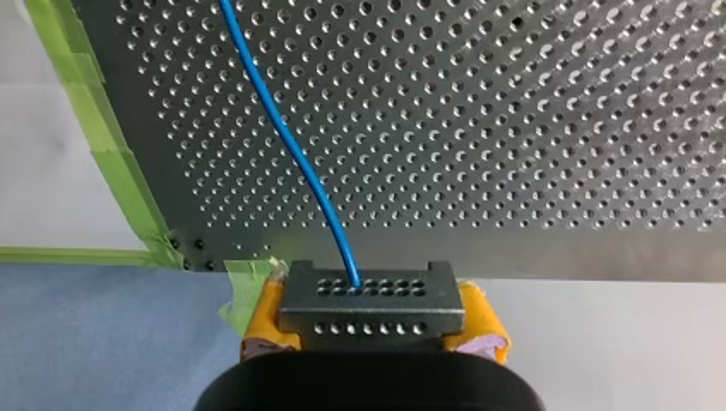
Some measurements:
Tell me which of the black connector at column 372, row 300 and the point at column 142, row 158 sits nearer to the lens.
The black connector at column 372, row 300 sits closer.
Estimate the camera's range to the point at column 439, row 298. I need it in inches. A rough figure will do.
I'd say 5 inches.
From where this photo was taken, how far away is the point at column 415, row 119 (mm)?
402 millimeters from the camera.
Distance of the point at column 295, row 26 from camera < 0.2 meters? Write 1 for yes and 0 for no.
0
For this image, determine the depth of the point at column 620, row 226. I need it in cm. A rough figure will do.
43 centimeters.
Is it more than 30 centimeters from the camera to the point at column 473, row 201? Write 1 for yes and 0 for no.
1
